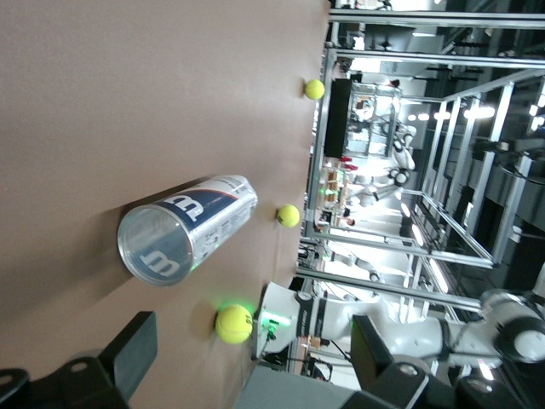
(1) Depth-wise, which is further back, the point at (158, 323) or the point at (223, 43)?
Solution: The point at (223, 43).
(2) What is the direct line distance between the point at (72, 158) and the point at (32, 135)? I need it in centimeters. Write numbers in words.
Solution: Three centimetres.
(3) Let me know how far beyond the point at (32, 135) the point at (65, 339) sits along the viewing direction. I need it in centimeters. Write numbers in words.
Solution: Five centimetres.
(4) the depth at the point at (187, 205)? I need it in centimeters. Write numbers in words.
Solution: Thirty-one centimetres.
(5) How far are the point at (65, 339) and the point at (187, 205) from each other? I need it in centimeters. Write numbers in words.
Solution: Fourteen centimetres.
